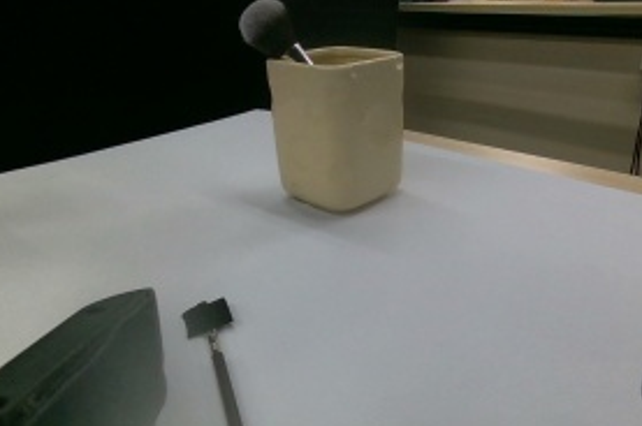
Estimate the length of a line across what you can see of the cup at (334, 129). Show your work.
Actual size ≈ 9.7 cm
Endpoints: (274, 129), (402, 129)
Size in the image = 402 - 274 = 128 px
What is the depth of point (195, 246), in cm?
35.1
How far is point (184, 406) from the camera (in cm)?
22.0
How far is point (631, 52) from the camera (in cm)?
127.0
